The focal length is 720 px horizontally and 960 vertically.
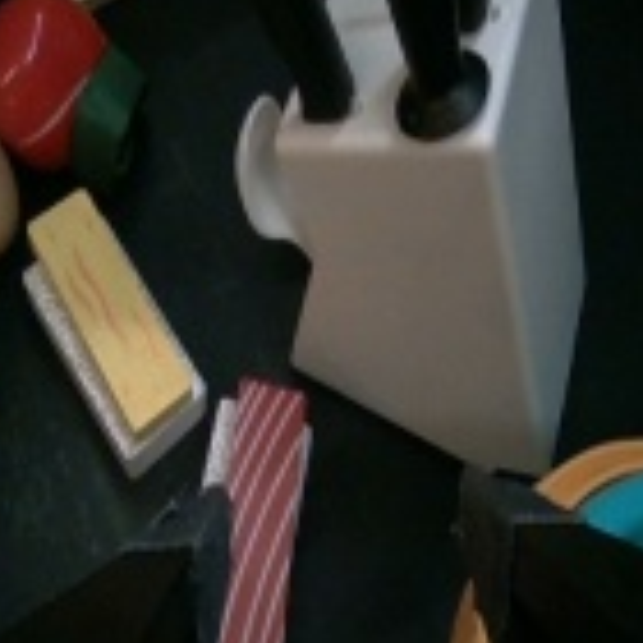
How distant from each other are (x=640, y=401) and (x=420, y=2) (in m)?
0.208

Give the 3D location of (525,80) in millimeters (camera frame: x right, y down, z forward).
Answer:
(56, -49, 205)

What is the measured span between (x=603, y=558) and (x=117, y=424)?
0.662 ft

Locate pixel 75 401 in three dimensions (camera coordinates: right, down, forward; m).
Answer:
(-0.099, 0.024, 0.286)

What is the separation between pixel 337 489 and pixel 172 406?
0.071 metres

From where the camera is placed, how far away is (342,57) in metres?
0.201

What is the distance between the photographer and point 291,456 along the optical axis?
0.857 feet

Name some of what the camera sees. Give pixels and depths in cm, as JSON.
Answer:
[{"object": "white knife block", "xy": [443, 186], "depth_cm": 20.1}, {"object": "bacon strip", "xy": [268, 525], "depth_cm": 25.0}, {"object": "butter stick", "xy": [117, 323], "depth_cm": 26.7}, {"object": "tomato", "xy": [34, 66], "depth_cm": 29.5}]

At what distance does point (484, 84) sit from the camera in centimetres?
19.0

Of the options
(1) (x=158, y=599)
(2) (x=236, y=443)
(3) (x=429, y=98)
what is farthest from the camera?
(2) (x=236, y=443)

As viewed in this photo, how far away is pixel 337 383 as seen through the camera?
29.5 centimetres

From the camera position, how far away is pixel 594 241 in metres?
0.354

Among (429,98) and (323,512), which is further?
(323,512)

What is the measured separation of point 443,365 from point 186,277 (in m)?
0.120

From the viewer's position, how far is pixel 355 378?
28.6 centimetres

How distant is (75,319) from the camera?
0.871 ft

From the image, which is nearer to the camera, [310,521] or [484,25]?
[484,25]

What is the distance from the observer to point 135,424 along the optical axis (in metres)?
0.254
